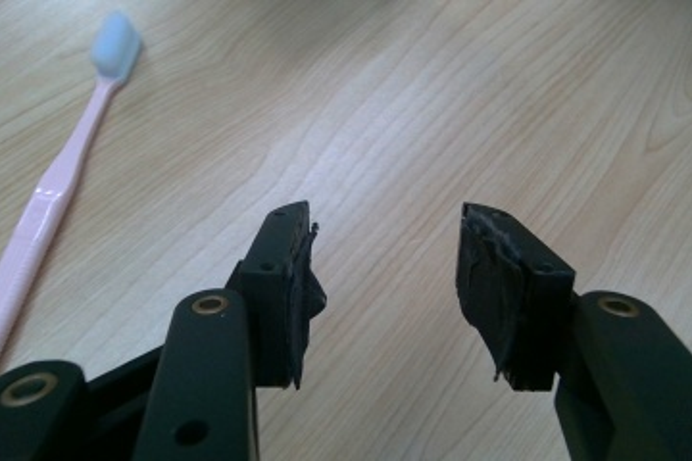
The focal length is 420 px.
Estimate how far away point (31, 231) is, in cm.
15.3
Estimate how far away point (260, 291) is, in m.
0.08
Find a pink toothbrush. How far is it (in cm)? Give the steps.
Location: (43, 206)
Opposite edges: (17, 223), (50, 238)
Apparent span = √((50 − 17)² + (238 − 223)²) = 36 px
Real span ≈ 1.3 cm
Distance = focal length × real span ÷ apparent span = 420 × 1.3 ÷ 36 = 15.2 cm
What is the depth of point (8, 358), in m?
0.15
